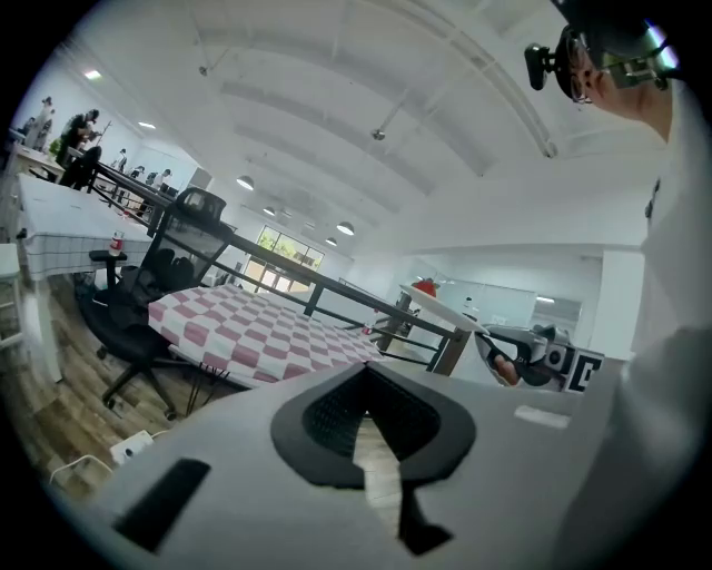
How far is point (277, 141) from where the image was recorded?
3.297 m

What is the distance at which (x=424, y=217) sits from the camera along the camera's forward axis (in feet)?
11.720

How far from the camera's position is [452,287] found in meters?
4.639

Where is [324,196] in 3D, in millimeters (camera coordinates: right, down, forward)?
(-1130, -2764, 4898)

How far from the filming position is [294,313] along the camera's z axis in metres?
1.055

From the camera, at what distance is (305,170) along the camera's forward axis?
13.572ft

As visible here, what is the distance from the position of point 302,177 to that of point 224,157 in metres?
2.647

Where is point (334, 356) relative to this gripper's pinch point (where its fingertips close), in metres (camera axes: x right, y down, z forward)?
(-0.130, 0.291, 0.642)

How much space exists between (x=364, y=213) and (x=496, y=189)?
3.972 metres

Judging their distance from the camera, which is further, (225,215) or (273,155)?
(225,215)

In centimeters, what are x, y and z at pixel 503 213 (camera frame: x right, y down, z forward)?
(195.8, -96.9, 178.8)

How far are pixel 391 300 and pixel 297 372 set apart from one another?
373.6 centimetres

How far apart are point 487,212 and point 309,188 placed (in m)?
4.726

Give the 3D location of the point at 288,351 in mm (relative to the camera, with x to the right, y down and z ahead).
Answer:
(-283, 268, 612)

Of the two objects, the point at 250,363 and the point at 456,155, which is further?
the point at 456,155

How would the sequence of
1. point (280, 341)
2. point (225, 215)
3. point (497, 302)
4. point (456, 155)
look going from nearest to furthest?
1. point (280, 341)
2. point (456, 155)
3. point (497, 302)
4. point (225, 215)

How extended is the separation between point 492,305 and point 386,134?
4.345m

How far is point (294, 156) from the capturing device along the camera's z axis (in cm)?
362.8

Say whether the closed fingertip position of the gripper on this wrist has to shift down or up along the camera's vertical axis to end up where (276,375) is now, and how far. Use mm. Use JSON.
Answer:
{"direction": "down", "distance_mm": 264}

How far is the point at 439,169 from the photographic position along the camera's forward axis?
284.5 cm

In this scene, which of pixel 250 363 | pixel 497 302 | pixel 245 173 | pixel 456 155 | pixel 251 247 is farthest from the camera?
pixel 245 173

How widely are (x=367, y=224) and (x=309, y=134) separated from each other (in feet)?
10.920

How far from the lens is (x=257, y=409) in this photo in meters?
0.052

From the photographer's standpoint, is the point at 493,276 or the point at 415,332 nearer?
the point at 493,276

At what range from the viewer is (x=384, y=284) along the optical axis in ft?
14.543

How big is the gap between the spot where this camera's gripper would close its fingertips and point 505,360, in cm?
21.7

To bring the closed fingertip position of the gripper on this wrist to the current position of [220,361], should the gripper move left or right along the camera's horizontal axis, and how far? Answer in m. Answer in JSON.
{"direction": "left", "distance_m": 0.472}
